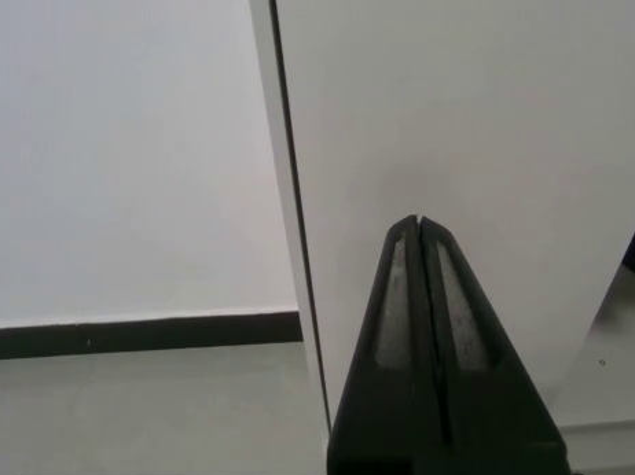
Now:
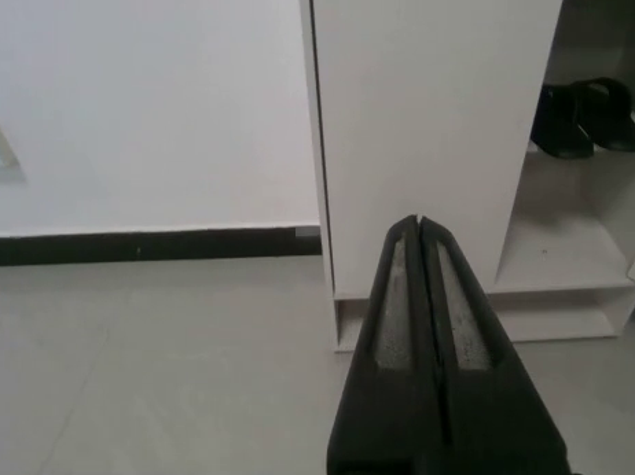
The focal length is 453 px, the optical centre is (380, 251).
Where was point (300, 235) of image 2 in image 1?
[288, 321]
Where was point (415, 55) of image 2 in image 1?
[453, 170]
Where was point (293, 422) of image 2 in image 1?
out of view
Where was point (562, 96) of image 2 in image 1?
out of view
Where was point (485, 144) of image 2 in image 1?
[551, 278]
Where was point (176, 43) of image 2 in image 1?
[113, 103]
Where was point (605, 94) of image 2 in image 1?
out of view
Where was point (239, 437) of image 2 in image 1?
out of view
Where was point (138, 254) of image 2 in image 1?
[88, 346]
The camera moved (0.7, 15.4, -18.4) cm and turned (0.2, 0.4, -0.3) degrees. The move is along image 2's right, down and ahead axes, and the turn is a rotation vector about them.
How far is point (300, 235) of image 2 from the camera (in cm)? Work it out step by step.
Same point in image 1: (288, 321)
Lens distortion: small
Corrected for the turn = (288, 321) rotated by (-0.2, -0.4, 0.3) degrees = (284, 322)
Shift in y = 322 - 235 = 87 px
Pixels from centre = 322 - 251 = 71 px
Depth = (focal length · move down - pixels from centre · move ahead) / shift = (453 · 15.4 - 71 · (-18.4)) / 87 = (6976.2 - (-1306.4)) / 87 = 8282.6 / 87 = 95.2 cm
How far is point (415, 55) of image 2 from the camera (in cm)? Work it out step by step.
Same point in image 1: (453, 170)
Lens distortion: small
Corrected for the turn = (453, 170) rotated by (-0.2, -0.4, 0.3) degrees = (450, 172)
Shift in y = 172 - 55 = 117 px
Pixels from centre = 172 - 251 = -79 px
Depth = (focal length · move down - pixels from centre · move ahead) / shift = (453 · 15.4 - (-79) · (-18.4)) / 117 = (6976.2 - 1453.6) / 117 = 5522.6 / 117 = 47.2 cm
